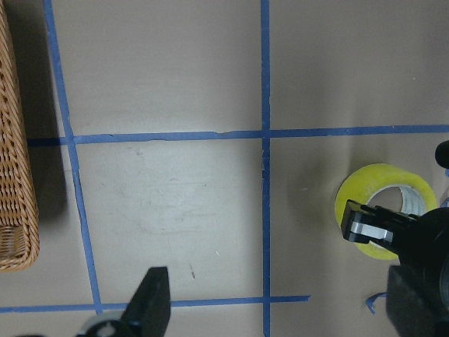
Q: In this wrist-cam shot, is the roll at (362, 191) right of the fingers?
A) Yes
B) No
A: A)
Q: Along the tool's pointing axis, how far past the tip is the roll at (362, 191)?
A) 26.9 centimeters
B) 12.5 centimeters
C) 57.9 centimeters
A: A)
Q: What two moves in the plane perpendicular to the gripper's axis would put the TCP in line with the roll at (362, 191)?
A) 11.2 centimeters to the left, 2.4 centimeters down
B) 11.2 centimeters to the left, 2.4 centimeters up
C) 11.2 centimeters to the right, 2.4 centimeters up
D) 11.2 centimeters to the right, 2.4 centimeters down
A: D)
